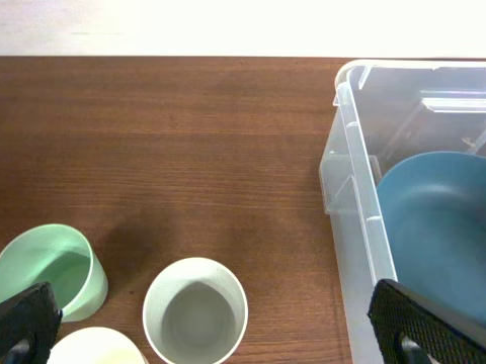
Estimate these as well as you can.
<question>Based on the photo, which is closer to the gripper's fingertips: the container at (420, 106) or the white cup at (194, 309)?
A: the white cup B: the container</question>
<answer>A: the white cup</answer>
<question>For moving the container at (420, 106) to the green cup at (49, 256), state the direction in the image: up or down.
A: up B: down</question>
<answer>B: down</answer>
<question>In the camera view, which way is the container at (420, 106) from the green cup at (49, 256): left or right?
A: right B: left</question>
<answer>A: right</answer>
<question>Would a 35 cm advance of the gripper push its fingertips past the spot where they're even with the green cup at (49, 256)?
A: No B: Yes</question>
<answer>B: Yes</answer>
